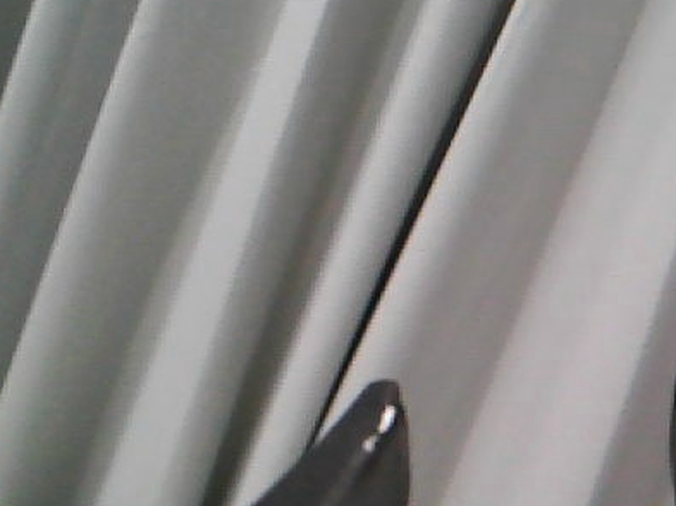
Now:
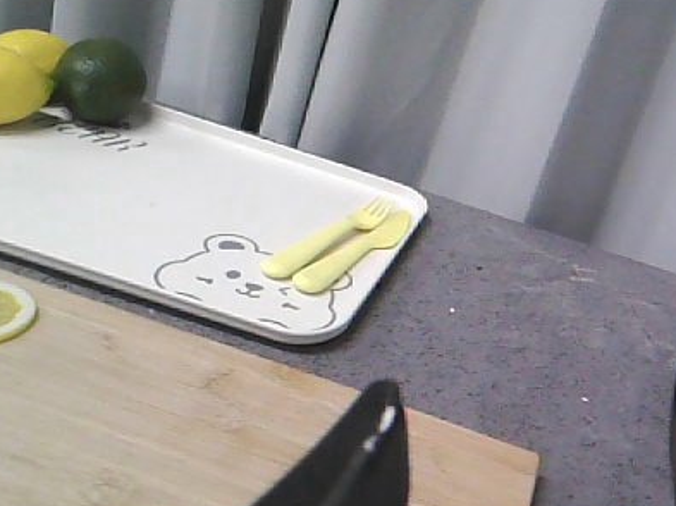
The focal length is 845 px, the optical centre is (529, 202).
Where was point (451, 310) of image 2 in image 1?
out of view
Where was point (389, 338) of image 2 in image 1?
out of view
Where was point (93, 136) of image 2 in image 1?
out of view
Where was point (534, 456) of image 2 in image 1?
out of view
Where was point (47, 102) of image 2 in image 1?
out of view
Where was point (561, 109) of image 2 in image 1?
out of view
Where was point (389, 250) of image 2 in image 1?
out of view
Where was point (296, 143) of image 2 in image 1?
out of view
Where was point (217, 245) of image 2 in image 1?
out of view
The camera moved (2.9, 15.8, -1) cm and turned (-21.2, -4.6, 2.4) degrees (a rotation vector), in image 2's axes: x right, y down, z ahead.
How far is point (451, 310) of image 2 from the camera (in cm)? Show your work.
Match in image 1: out of view, so can't triangulate
Depth by eye: about 60.3 cm
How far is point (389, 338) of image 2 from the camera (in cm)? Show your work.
Match in image 1: out of view, so can't triangulate
Depth by eye: about 54.8 cm
